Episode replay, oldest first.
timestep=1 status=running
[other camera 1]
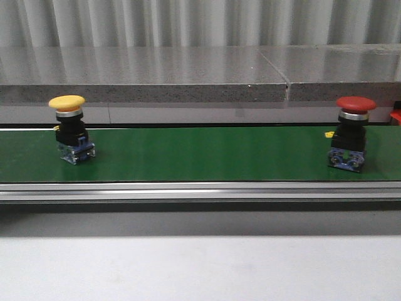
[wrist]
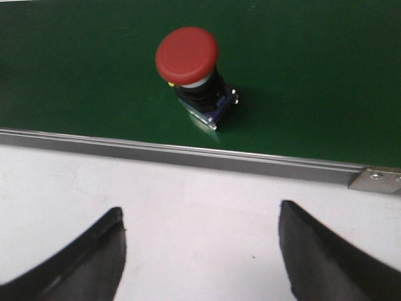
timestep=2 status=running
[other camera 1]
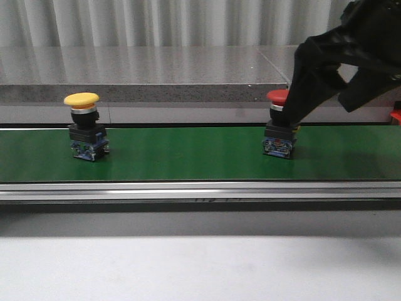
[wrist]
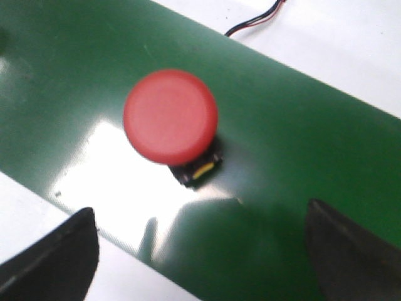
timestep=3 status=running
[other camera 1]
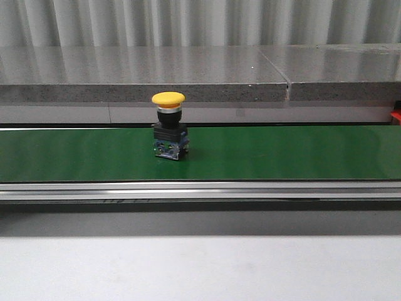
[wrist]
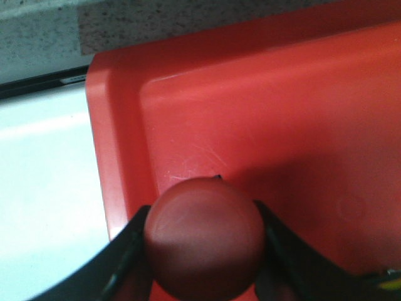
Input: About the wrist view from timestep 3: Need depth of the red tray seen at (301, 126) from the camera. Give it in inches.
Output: 7.6 inches
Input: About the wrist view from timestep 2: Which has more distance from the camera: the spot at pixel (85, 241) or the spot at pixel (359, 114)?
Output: the spot at pixel (359, 114)
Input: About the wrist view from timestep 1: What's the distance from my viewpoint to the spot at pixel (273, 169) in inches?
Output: 9.9 inches
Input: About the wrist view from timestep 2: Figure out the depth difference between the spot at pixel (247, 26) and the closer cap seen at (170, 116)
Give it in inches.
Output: 6.1 inches
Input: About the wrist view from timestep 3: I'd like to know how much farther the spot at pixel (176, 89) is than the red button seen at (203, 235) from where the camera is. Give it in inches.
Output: 4.6 inches
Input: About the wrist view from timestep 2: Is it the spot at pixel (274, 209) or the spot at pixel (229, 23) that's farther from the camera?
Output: the spot at pixel (229, 23)
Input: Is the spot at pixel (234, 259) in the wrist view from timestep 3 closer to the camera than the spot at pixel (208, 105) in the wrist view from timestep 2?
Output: yes
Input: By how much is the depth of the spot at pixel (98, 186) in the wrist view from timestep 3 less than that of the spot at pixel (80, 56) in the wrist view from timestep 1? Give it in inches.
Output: 4.0 inches
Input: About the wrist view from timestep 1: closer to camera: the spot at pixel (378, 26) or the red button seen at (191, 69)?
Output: the red button seen at (191, 69)
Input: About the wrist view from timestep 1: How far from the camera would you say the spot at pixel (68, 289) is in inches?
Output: 2.7 inches
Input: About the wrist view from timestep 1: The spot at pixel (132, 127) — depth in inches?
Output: 10.3 inches
